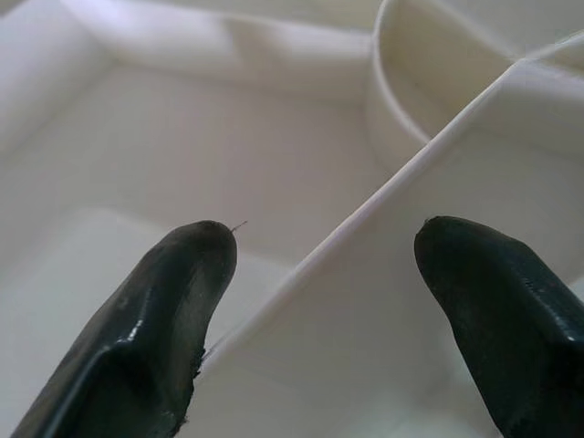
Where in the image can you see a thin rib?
(377, 196)

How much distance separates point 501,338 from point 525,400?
1.0 cm

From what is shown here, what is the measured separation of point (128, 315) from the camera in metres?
0.06

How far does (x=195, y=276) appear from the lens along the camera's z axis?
0.07 m

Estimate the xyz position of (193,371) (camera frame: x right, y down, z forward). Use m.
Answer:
(-0.021, 0.031, 0.075)

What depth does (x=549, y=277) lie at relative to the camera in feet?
0.21

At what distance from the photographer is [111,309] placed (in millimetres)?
62

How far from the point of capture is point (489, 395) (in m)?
0.07

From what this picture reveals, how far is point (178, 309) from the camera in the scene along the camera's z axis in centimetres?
6.6

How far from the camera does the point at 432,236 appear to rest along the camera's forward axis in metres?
0.09

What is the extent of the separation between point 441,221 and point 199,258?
0.06 m

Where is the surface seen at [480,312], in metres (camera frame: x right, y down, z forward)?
(0.037, 0.019, 0.074)

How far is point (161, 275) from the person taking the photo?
2.68 inches
